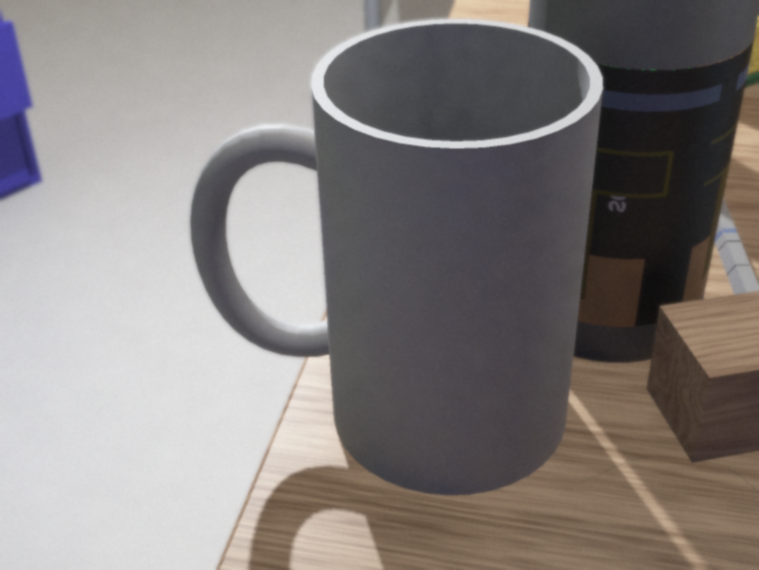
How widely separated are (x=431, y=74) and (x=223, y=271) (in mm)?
80

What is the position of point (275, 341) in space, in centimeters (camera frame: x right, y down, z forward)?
(-3.0, 1.6, 31.3)

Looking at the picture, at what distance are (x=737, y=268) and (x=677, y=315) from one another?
0.229 ft

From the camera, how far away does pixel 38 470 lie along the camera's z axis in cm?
134.6

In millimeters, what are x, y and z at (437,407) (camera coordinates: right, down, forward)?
(15, 32, 283)

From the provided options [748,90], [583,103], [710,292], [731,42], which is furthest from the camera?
[748,90]

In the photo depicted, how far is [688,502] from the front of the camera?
11.74 inches

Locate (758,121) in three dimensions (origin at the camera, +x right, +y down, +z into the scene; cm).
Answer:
(16.7, -7.2, 47.3)

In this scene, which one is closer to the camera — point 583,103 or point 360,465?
point 583,103

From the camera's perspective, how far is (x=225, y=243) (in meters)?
0.30

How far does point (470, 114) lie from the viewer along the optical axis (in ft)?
1.00

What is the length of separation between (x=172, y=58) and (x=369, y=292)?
2149 mm

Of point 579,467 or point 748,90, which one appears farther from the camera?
point 748,90

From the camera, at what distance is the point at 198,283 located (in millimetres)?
1655

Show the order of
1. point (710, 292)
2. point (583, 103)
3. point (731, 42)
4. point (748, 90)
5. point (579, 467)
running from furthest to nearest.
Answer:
point (748, 90)
point (710, 292)
point (579, 467)
point (731, 42)
point (583, 103)

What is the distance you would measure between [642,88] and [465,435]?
0.10 meters

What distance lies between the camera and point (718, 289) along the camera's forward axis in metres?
0.38

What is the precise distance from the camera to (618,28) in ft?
0.92

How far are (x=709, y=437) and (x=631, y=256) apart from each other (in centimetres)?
5.7

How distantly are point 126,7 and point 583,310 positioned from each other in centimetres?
240.7

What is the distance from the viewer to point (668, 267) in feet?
1.07

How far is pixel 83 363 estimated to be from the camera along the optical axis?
1.51 m
